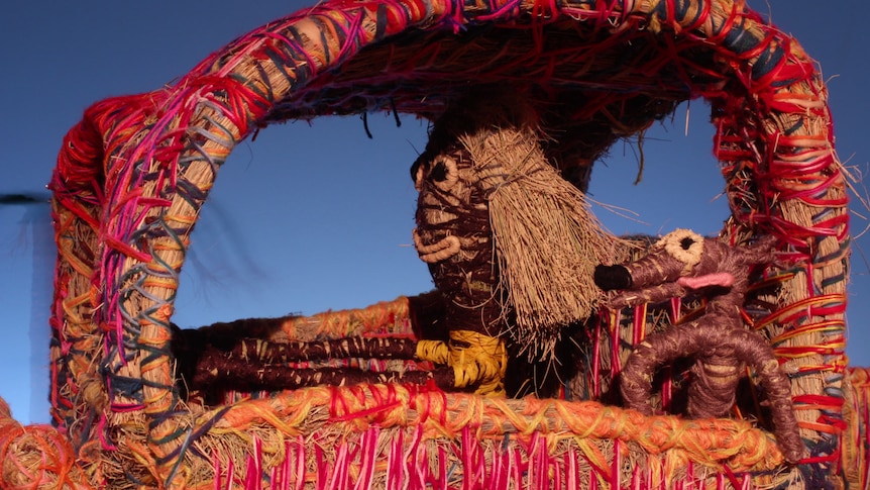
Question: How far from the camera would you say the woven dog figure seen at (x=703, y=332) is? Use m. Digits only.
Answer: 1.71

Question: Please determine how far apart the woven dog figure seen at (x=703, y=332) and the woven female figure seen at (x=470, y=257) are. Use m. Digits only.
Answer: 0.30

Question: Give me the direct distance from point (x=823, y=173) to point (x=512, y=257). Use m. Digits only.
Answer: 0.38

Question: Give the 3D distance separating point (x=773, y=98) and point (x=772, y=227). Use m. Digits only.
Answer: 0.16

